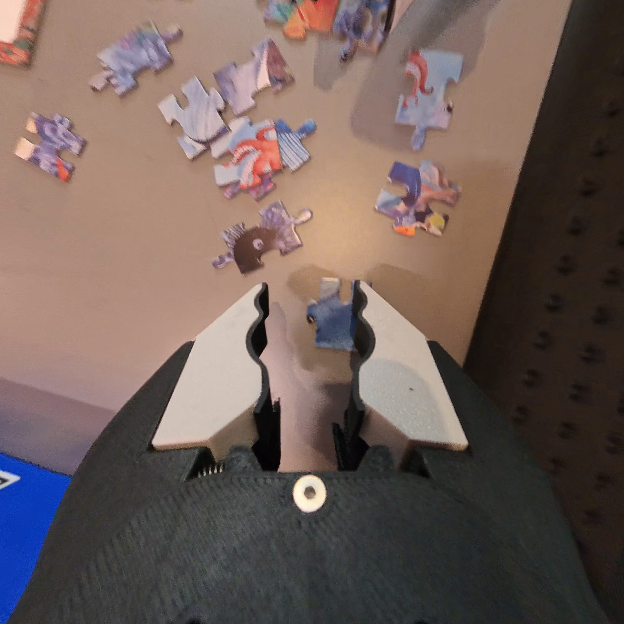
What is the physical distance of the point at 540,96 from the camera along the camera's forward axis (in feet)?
0.533

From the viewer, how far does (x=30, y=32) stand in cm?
19.3

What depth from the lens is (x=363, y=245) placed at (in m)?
0.174

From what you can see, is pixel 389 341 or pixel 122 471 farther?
pixel 389 341

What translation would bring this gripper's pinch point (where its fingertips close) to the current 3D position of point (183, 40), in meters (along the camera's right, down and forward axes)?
(-0.090, -0.176, 0.033)

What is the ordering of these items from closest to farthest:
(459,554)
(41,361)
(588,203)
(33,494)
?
1. (459,554)
2. (588,203)
3. (33,494)
4. (41,361)

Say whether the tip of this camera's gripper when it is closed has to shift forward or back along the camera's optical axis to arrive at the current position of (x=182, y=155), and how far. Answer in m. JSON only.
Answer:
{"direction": "forward", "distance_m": 0.034}

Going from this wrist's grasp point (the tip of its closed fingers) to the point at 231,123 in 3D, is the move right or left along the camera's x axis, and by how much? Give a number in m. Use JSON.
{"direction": "left", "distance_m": 0.056}

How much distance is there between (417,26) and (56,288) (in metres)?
0.308

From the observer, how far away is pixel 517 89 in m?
0.163

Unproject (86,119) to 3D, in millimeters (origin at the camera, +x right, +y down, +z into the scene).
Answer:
(-165, -141, 192)

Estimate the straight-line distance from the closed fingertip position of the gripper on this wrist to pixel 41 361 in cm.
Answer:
21.3

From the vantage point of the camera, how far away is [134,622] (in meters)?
0.036

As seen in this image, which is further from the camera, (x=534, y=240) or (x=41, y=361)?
(x=41, y=361)

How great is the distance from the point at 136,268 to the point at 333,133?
0.166 m

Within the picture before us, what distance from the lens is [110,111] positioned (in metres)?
0.190

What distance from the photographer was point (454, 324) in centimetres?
16.8

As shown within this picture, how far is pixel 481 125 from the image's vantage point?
166mm

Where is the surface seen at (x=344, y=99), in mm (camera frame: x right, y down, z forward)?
(22, -141, 174)

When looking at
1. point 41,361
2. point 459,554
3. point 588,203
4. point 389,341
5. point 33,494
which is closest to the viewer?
point 459,554

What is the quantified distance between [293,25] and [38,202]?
22.2 cm

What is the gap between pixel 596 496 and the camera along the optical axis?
141 millimetres

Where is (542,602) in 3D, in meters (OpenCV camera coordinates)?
(0.033, 0.042, 0.038)

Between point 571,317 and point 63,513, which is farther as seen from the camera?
point 571,317

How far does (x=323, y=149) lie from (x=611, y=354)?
0.205m

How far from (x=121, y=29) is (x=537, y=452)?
0.385 metres

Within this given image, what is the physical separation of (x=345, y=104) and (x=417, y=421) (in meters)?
0.198
